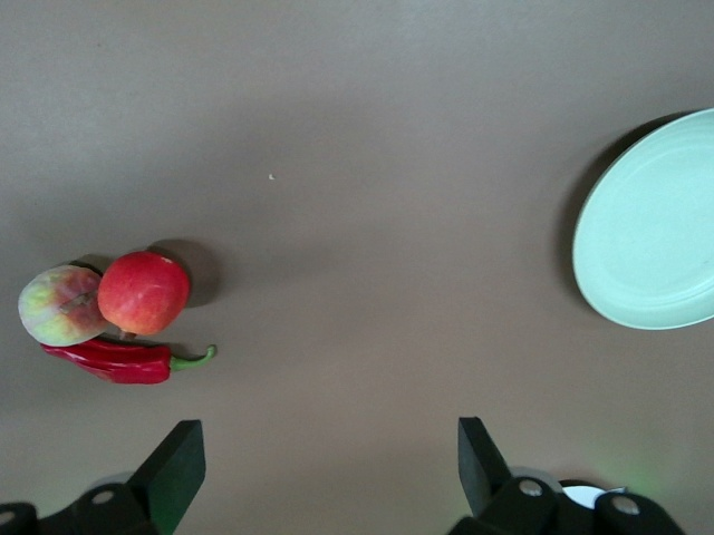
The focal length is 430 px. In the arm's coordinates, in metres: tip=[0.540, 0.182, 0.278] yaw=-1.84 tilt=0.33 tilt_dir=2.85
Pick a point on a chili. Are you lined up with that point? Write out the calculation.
Chili: pixel (116, 361)
Where the gripper would land: (347, 206)
Error right in the picture ≈ -0.248 m
Error up in the picture ≈ -0.158 m
Picture right, in the arm's axes = (cos(yaw), sin(yaw)) = (cos(-1.84), sin(-1.84)) = (-0.266, -0.964)
Picture up, in the arm's axes = (-sin(yaw), cos(yaw)) = (0.964, -0.266)
Move = error right · picture right + error up · picture up = -0.248 · (-0.266, -0.964) + (-0.158) · (0.964, -0.266) = (-0.086, 0.281) m
New position = tip + move = (0.540, 0.182) + (-0.086, 0.281) = (0.454, 0.463) m
Distance to move = √((-0.086)² + 0.281²) = 0.294 m
Lined up (within 0.02 m)? 0.294 ≥ 0.02, so no
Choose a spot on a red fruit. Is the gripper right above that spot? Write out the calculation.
Red fruit: pixel (144, 291)
Where the gripper would land: (347, 206)
Error right in the picture ≈ -0.181 m
Error up in the picture ≈ -0.057 m
Picture right, in the arm's axes = (cos(yaw), sin(yaw)) = (cos(-1.84), sin(-1.84)) = (-0.266, -0.964)
Picture up, in the arm's axes = (-sin(yaw), cos(yaw)) = (0.964, -0.266)
Move = error right · picture right + error up · picture up = -0.181 · (-0.266, -0.964) + (-0.057) · (0.964, -0.266) = (-0.007, 0.190) m
New position = tip + move = (0.540, 0.182) + (-0.007, 0.190) = (0.533, 0.372) m
Distance to move = √((-0.007)² + 0.190²) = 0.190 m
Lined up (within 0.02 m)? 0.190 ≥ 0.02, so no
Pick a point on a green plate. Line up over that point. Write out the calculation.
Green plate: pixel (654, 222)
Where the gripper would land: (347, 206)
Error right in the picture ≈ 0.306 m
Error up in the picture ≈ -0.019 m
Picture right, in the arm's axes = (cos(yaw), sin(yaw)) = (cos(-1.84), sin(-1.84)) = (-0.266, -0.964)
Picture up, in the arm's axes = (-sin(yaw), cos(yaw)) = (0.964, -0.266)
Move = error right · picture right + error up · picture up = 0.306 · (-0.266, -0.964) + (-0.019) · (0.964, -0.266) = (-0.100, -0.290) m
New position = tip + move = (0.540, 0.182) + (-0.100, -0.290) = (0.440, -0.108) m
Distance to move = √((-0.100)² + (-0.290)²) = 0.307 m
Lined up before the move (within 0.02 m)? 0.307 ≥ 0.02, so no
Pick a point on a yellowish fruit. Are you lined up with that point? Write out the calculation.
Yellowish fruit: pixel (61, 307)
Where the gripper would land: (347, 206)
Error right in the picture ≈ -0.261 m
Error up in the picture ≈ -0.072 m
Picture right, in the arm's axes = (cos(yaw), sin(yaw)) = (cos(-1.84), sin(-1.84)) = (-0.266, -0.964)
Picture up, in the arm's axes = (-sin(yaw), cos(yaw)) = (0.964, -0.266)
Move = error right · picture right + error up · picture up = -0.261 · (-0.266, -0.964) + (-0.072) · (0.964, -0.266) = (0.000, 0.271) m
New position = tip + move = (0.540, 0.182) + (0.000, 0.271) = (0.540, 0.453) m
Distance to move = √(0.000² + 0.271²) = 0.271 m
Lined up (within 0.02 m)? 0.271 ≥ 0.02, so no
